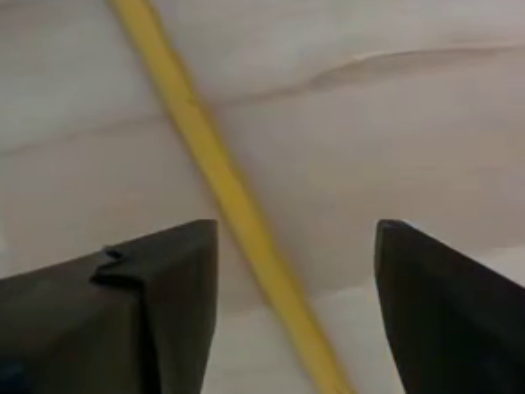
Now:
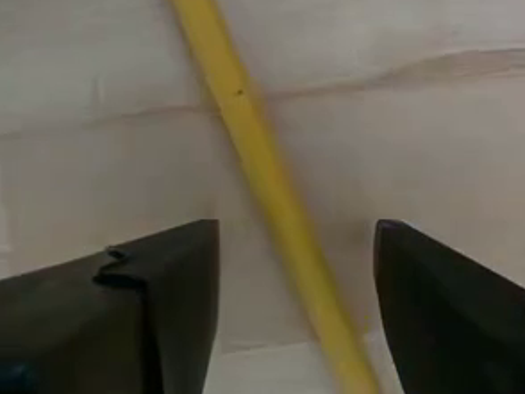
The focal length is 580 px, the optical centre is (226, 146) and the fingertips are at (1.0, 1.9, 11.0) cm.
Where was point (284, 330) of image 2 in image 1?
[240, 301]
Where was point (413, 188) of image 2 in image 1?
[347, 172]
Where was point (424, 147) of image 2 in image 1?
[350, 137]
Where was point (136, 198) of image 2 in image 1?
[112, 199]
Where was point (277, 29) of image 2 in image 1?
[217, 49]
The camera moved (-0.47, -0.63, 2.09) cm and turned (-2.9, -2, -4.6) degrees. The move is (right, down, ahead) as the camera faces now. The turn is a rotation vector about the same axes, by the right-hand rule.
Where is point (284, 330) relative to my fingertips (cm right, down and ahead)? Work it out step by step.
In image 1: (240, 301)
Lens distortion: small
With the camera's turn undone = (240, 301) rotated by (2.9, 2, 4.6) degrees = (249, 272)
Disparity in y = 272 − 330 = -58 px
Pixels from centre = 272 − 146 = 126 px
Depth = (focal length × move down − pixels from centre × move ahead) / disparity = (580 × (-0.63) − 126 × 2.09) / (-58) = (-365.4 − 263.34) / (-58) = -628.74 / (-58) = 10.8 cm
Right of the camera = (x − centre x) × depth / focal length = (284 − 226) × 10.8 / 580 = 1.1 cm
Down from the camera = (y − centre y) × depth / focal length = (330 − 146) × 10.8 / 580 = 3.4 cm
From the fingertips = (right, down, depth) − fingertips = (1.1, 3.4, 10.8) − (1.0, 1.9, 11.0) = (0.1, 1.5, -0.2) cm
Between the fingers? maybe
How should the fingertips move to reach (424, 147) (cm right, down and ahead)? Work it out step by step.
In image 1: (350, 137)
Lens distortion: small
With the camera's turn undone = (350, 137) rotated by (2.9, 2, 4.6) degrees = (373, 118)
Disparity in x = 373 − 424 = -51 px
Pixels from centre = 373 − 226 = 147 px
Depth = (focal length × move right − pixels from centre × move ahead) / disparity = (580 × (-0.47) − 147 × 2.09) / (-51) = (-272.6 − 307.23) / (-51) = -579.83 / (-51) = 11.4 cm
Right of the camera = (x − centre x) × depth / focal length = (424 − 226) × 11.4 / 580 = 3.9 cm
Down from the camera = (y − centre y) × depth / focal length = (147 − 146) × 11.4 / 580 = 0.0 cm
From the fingertips = (right, down, depth) − fingertips = (3.9, 0.0, 11.4) − (1.0, 1.9, 11.0) = (2.9, -1.9, 0.4) cm
Between the fingers? maybe
